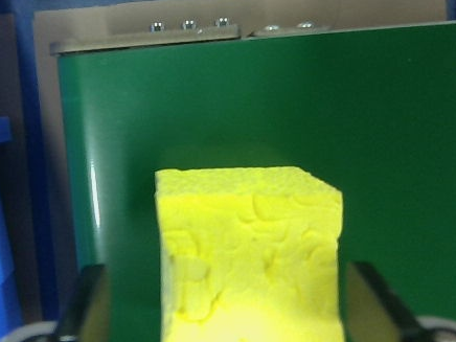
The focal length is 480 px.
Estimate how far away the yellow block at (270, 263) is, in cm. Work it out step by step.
Real size ≈ 5.6 cm
Endpoints: (161, 267), (338, 262)
Apparent size = √((338 - 161)² + (267 - 262)²) = 177 px
Depth = focal length · real size / apparent size = 480 · 5.6 / 177 = 15.2 cm
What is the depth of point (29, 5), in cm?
27.0
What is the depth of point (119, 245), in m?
0.21
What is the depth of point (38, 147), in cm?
27.3
